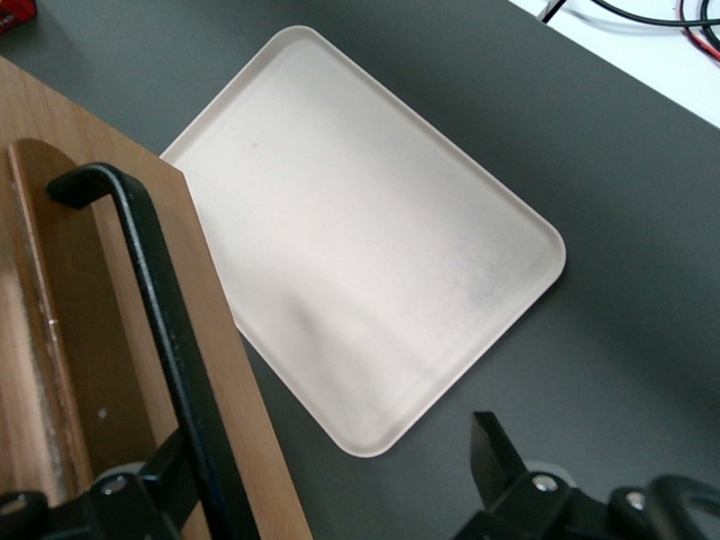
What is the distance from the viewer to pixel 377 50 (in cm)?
44.6

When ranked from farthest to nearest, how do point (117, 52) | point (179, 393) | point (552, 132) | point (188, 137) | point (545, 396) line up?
point (117, 52) > point (188, 137) > point (552, 132) > point (545, 396) > point (179, 393)

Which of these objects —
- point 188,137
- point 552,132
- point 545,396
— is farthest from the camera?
point 188,137

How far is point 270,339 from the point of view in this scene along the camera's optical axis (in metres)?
0.421

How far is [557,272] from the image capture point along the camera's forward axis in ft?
1.233

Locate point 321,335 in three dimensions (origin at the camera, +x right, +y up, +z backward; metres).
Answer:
(-0.042, -0.062, -0.412)

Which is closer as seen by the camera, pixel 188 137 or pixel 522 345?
pixel 522 345

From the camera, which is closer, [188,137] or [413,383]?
[413,383]

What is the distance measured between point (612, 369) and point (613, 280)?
75mm

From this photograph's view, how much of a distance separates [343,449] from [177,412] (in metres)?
0.297

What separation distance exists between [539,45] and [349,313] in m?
0.315

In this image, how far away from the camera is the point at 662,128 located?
1.245 feet

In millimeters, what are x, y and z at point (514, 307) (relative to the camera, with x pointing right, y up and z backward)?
(132, -33, -381)

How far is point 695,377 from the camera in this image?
13.62 inches

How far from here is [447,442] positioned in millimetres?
376

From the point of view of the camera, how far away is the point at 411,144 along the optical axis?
0.423 meters

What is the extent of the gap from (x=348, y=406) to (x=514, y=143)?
0.289m

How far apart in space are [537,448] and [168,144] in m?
0.479

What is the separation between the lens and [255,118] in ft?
1.517

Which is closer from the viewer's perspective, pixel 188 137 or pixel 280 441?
pixel 280 441

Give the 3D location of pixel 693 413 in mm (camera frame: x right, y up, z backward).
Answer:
(262, -114, -343)

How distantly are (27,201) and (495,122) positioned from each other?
37.5 cm

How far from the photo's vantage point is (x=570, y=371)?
365 millimetres
